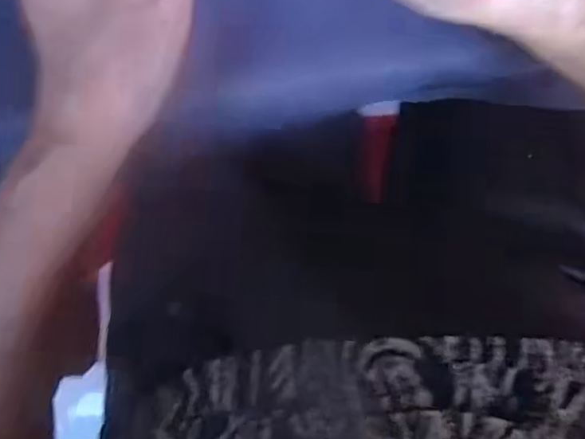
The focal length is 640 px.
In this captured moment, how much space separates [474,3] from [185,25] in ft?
0.322

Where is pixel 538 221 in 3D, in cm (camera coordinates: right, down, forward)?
(15.5, -0.1, 42.3)

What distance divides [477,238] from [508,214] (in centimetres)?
2.6

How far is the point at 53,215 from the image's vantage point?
0.238 m

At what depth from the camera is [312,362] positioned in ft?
0.942

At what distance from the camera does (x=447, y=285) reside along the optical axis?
44.6 centimetres

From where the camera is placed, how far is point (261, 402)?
0.288m

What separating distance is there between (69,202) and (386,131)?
27.7 centimetres

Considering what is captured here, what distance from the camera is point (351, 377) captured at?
0.277 m

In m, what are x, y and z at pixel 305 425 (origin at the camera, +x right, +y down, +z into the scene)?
(0.004, 0.081, 0.270)

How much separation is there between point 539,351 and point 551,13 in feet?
0.488

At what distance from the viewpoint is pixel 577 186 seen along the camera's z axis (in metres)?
0.410

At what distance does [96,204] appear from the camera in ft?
0.812

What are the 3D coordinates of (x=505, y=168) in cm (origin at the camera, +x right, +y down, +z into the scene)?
(13.9, -3.5, 42.9)

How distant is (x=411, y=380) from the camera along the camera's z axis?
0.886 feet

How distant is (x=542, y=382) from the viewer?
279 mm

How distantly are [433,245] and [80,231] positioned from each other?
0.269 m
